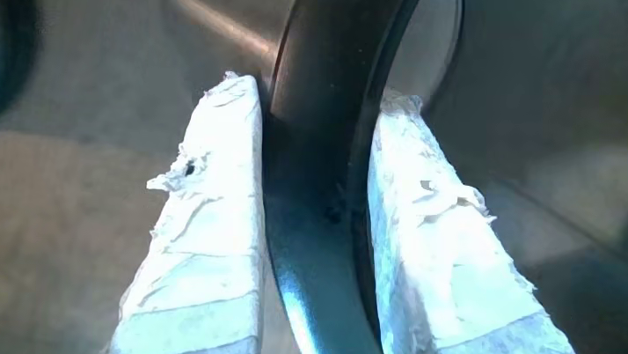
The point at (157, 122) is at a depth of 20.6 in.
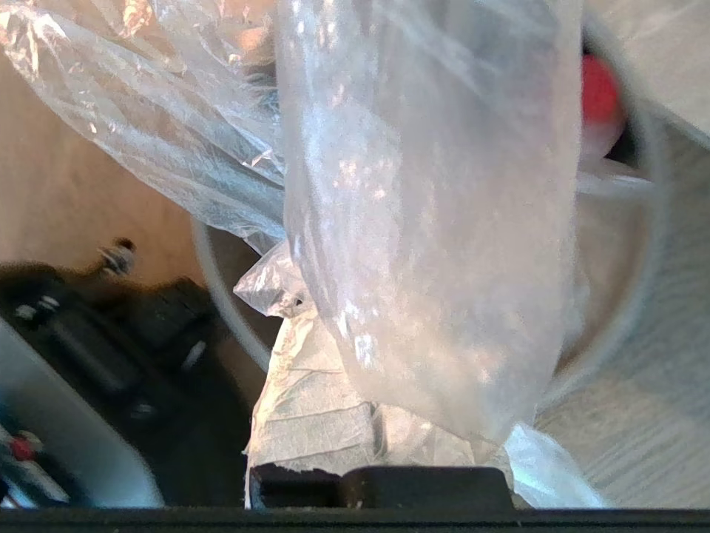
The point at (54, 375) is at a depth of 15.7 in.
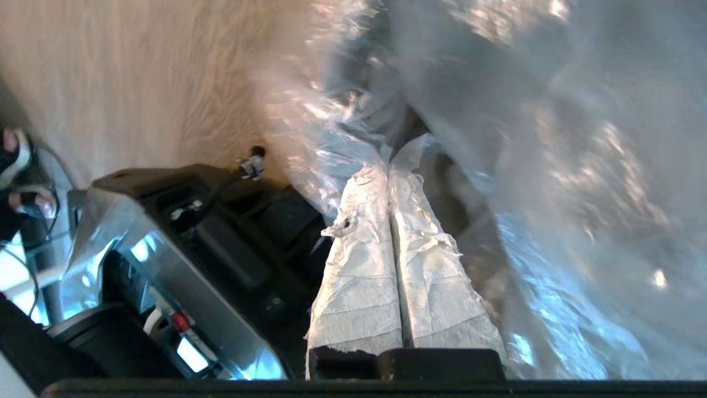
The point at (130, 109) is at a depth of 30.0 in.
